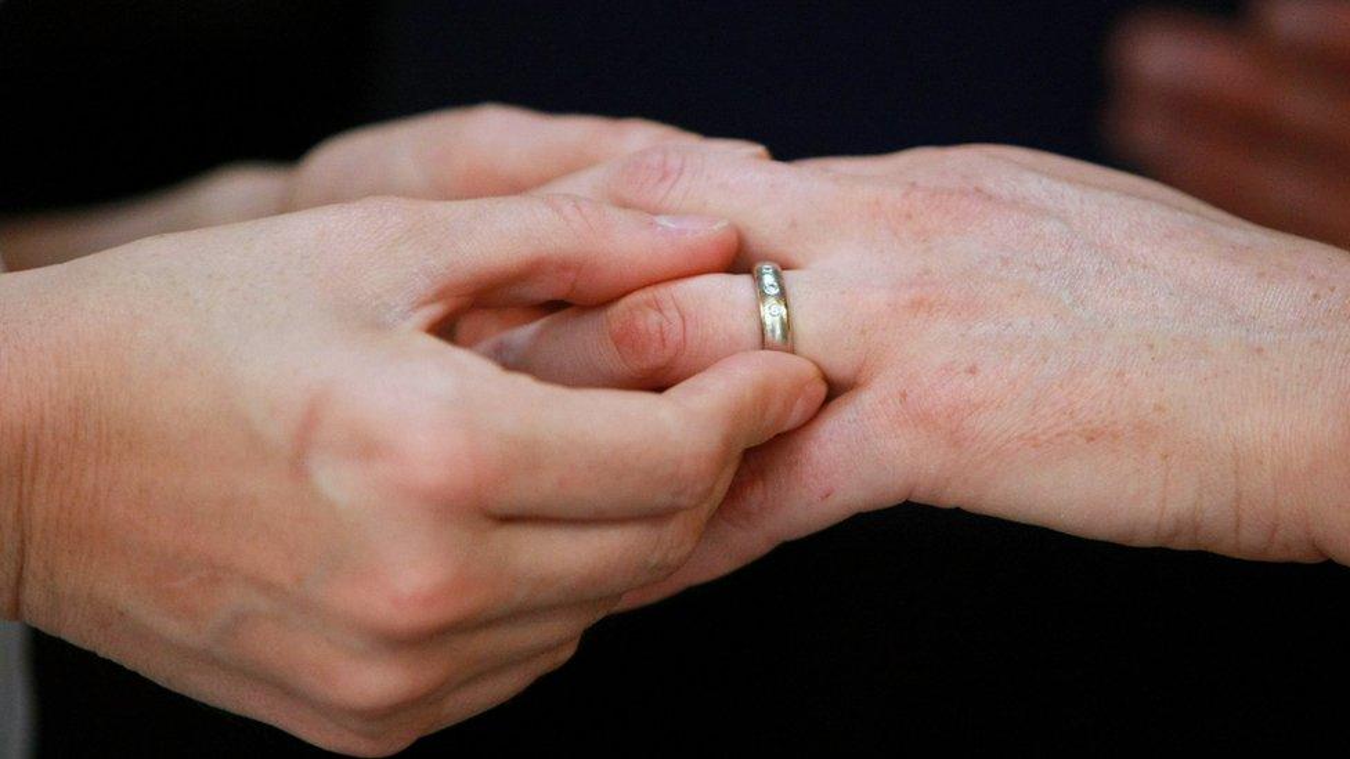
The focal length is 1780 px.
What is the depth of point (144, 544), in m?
0.343
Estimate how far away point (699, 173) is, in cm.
42.4
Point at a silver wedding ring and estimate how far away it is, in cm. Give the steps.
Location: (772, 307)
Edge pixels: (765, 261), (779, 350)
Span in the image = sqrt((779 - 765)^2 + (350 - 261)^2) = 90 px
True span: about 2.0 cm
Depth = focal length * true span / span in the image = 1780 * 2.0 / 90 = 39.6 cm
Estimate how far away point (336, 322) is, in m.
0.342
